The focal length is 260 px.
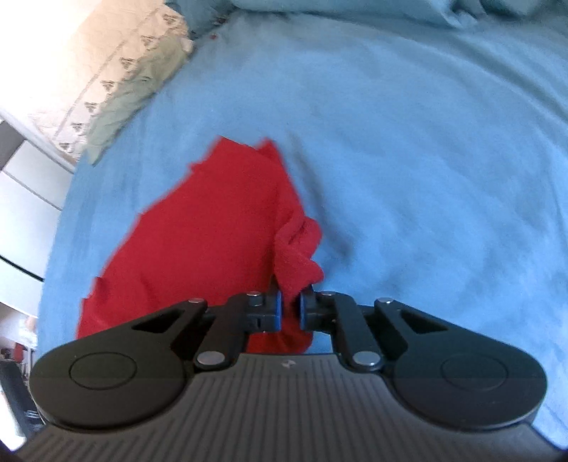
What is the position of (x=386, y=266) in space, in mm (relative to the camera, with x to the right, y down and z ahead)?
(61, 23, 157)

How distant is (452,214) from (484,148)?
6.5 centimetres

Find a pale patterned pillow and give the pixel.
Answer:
(124,75)

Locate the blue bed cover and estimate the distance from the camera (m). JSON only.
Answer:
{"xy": [408, 141], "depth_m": 0.189}

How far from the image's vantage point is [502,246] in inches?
4.79

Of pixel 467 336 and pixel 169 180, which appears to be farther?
pixel 169 180

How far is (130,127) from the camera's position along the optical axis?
2.602ft

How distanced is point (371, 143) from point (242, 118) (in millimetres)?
212

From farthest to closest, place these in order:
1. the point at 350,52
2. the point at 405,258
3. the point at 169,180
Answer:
the point at 169,180 → the point at 350,52 → the point at 405,258

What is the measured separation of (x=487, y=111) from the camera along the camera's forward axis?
15.9 cm

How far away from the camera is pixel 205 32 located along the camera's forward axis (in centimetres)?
87.9

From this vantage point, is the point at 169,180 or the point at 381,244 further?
the point at 169,180

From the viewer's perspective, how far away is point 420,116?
7.56 inches

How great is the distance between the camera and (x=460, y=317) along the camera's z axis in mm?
119

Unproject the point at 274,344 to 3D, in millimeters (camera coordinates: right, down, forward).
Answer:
(-8, 63, 137)

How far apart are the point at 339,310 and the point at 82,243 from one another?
0.692 m

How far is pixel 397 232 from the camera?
0.164m

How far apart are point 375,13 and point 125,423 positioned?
0.469 metres

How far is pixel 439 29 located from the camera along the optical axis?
0.724ft
